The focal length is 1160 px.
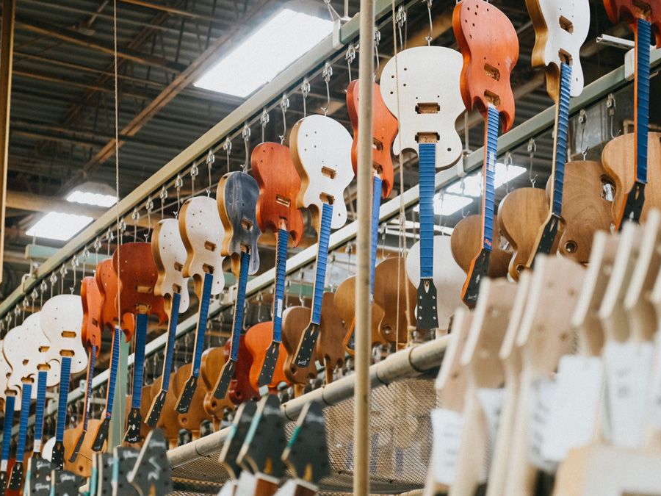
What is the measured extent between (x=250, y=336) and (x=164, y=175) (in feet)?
2.49

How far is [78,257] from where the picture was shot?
598cm

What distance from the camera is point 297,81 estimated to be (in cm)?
400

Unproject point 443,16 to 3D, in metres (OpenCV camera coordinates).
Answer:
(0.77, -1.56, 7.81)

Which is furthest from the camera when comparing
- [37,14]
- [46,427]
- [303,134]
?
[46,427]

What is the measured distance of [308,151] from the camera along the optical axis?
11.7 feet

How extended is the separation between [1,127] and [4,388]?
1.53 meters

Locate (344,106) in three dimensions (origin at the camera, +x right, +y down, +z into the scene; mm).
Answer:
(116, -1147, 9360)

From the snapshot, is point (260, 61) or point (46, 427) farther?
point (46, 427)

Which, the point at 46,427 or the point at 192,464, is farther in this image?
the point at 46,427

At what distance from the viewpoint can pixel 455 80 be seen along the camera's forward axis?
10.4 feet

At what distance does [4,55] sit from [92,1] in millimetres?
2934

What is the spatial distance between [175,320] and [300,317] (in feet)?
1.70

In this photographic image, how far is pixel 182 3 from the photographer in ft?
27.8

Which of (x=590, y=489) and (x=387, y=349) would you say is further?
(x=387, y=349)

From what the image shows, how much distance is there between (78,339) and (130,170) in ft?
18.8

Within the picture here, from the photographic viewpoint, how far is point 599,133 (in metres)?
7.40

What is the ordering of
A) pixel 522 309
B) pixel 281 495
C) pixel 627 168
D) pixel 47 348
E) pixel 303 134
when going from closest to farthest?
pixel 522 309, pixel 281 495, pixel 627 168, pixel 303 134, pixel 47 348

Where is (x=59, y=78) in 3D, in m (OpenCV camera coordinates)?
(-2.22, -1.39, 9.49)

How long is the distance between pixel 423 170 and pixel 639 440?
1907mm

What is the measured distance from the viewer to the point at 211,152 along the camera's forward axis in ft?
14.9

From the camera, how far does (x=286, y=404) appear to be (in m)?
3.29

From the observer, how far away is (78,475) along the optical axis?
314 cm
